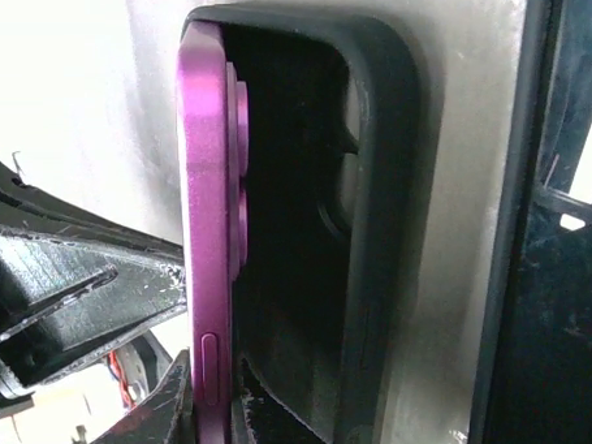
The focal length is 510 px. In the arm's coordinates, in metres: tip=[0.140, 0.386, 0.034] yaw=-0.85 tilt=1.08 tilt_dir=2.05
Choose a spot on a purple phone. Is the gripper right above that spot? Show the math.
Purple phone: pixel (211, 95)
Spot straight below the gripper: (271, 337)
Offset right in the image: about 0.024 m (measured in the arm's xy plane; from this camera angle, the point appears left of the landing spot)
Offset up in the image: about 0.083 m
Image right, in the arm's axes = (cos(yaw), sin(yaw)) = (cos(-0.85), sin(-0.85)) = (0.660, -0.751)
Image up, in the arm's axes = (-sin(yaw), cos(yaw)) = (0.751, 0.660)
Move = offset right * image right + offset up * image up = 0.024 * (0.660, -0.751) + 0.083 * (0.751, 0.660) = (0.078, 0.037) m
New position = tip + move = (0.140, 0.386) + (0.078, 0.037) = (0.218, 0.423) m
Distance to move = sqrt(0.078^2 + 0.037^2) = 0.086 m
Lined up (within 0.02 m)? 0.086 >= 0.02, so no
